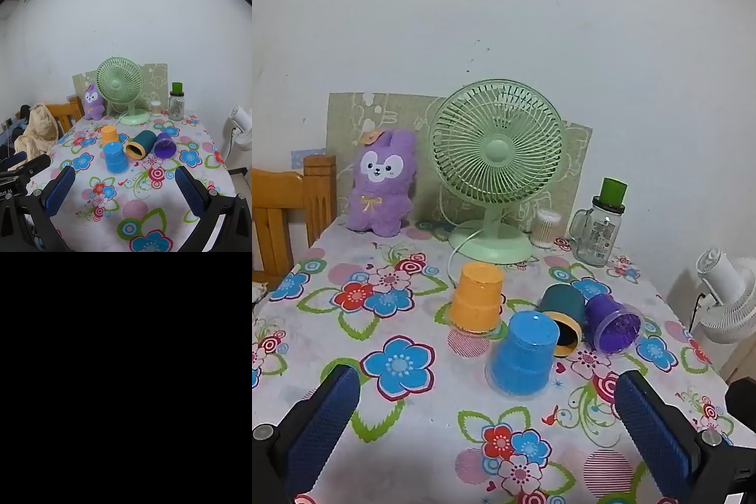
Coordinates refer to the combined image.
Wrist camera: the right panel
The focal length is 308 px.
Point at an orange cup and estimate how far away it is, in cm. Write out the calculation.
Position in the image: (478, 298)
Opposite edges: (471, 333), (486, 262)
Size in pixels = sqrt((486 - 471)^2 + (333 - 262)^2) = 73 px
Real size: about 9.1 cm
Distance = focal length * real size / size in pixels = 308 * 9.1 / 73 = 38.4 cm
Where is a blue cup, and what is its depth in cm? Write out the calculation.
Position in the image: (524, 353)
Opposite edges: (496, 346), (552, 360)
Size in pixels = sqrt((552 - 496)^2 + (360 - 346)^2) = 58 px
Real size: about 6.0 cm
Distance = focal length * real size / size in pixels = 308 * 6.0 / 58 = 31.9 cm
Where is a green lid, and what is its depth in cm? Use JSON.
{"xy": [613, 192], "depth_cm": 57.1}
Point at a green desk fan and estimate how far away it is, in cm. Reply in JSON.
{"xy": [496, 166], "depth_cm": 44.4}
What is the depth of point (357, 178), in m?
0.563
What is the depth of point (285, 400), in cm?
25.2
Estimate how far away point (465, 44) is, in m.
0.502
